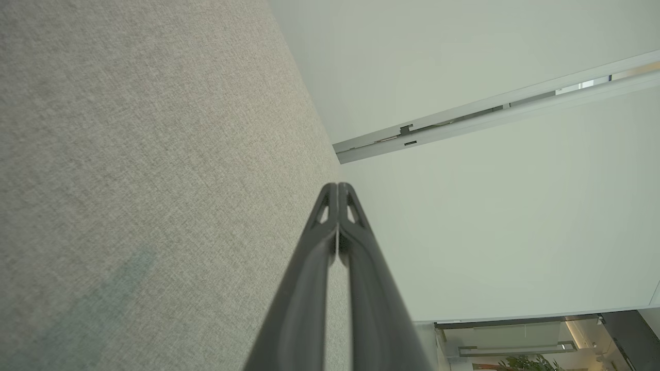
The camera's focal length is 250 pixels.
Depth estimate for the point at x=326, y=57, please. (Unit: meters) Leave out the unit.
0.648
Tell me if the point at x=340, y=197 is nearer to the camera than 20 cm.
Yep.
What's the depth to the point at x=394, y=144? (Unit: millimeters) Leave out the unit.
742
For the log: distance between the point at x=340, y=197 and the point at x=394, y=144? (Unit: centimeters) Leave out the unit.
68.4
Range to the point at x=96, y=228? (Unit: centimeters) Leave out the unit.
11.9
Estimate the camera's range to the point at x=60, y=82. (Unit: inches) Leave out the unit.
4.5
